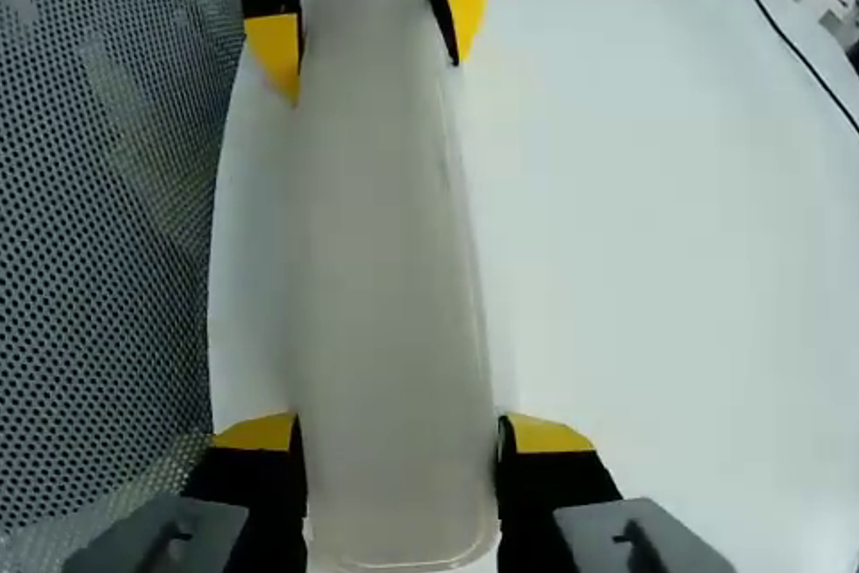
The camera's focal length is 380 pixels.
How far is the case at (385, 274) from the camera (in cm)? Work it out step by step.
True span ≈ 5.5 cm
Endpoints: (290, 285), (474, 264)
Span in the image = √((474 − 290)² + (285 − 264)²) = 185 px
Distance from the camera = focal length × true span / span in the image = 380 × 5.5 / 185 = 11.3 cm
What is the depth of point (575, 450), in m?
0.078
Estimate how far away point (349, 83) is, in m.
0.124
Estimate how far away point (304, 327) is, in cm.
10.5
